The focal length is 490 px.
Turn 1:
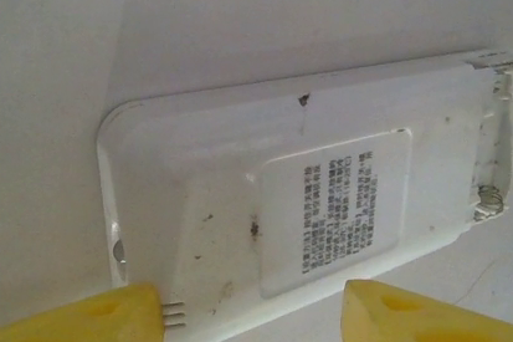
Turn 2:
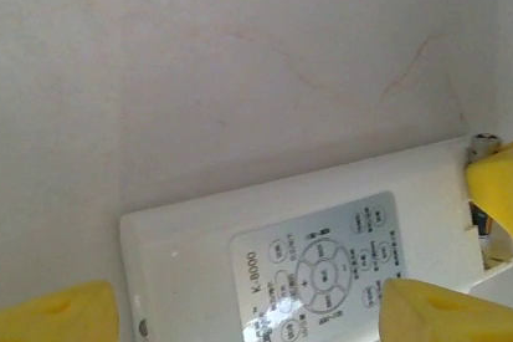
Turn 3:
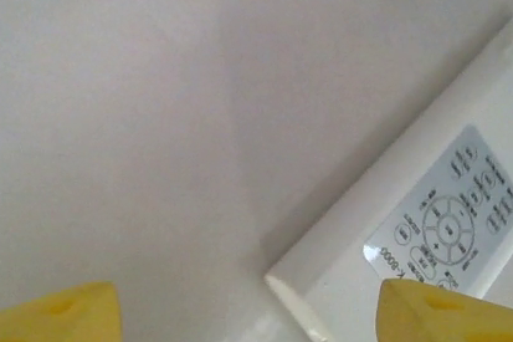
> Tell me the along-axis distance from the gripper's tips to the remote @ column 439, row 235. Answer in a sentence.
Along the tool axis, the remote @ column 439, row 235 sits beyond the tool tip by 48 millimetres.
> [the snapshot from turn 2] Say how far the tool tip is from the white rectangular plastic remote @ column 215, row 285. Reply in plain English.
Distance from the fingertips to the white rectangular plastic remote @ column 215, row 285: 29 millimetres.
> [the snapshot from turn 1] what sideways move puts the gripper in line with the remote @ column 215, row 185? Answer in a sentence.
Measured left/right from the fingertips, the remote @ column 215, row 185 sits 6 millimetres left.
